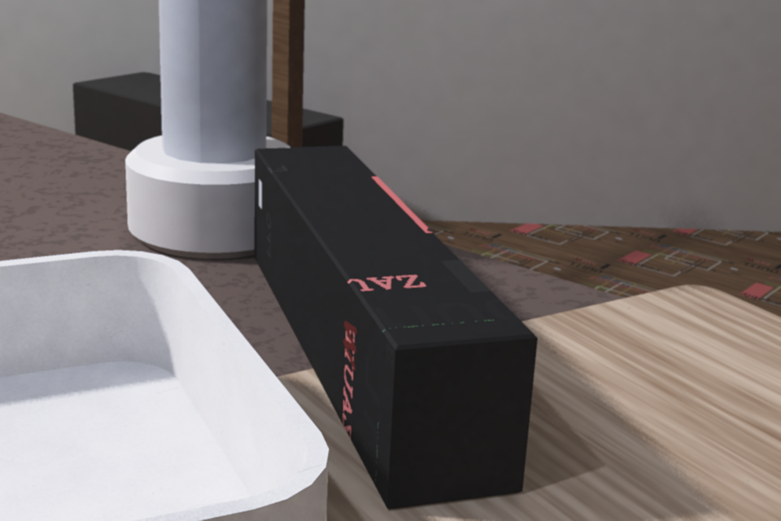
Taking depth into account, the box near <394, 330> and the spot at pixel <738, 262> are 105 inches apart.
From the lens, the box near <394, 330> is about 11 inches away.
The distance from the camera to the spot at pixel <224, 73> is 17 inches.
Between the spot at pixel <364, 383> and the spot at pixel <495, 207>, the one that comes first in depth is the spot at pixel <364, 383>.
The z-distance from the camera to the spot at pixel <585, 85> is 113 inches.
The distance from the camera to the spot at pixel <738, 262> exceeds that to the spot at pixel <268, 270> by 94 inches.
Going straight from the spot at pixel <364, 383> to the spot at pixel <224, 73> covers 7 inches.
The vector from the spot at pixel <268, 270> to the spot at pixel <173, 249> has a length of 2 inches.
